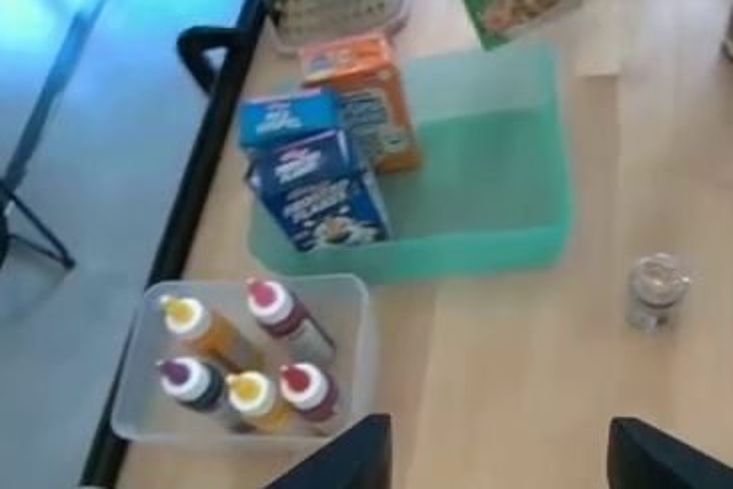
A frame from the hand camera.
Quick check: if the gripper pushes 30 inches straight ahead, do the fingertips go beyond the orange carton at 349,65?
yes

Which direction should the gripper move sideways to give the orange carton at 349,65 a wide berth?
right

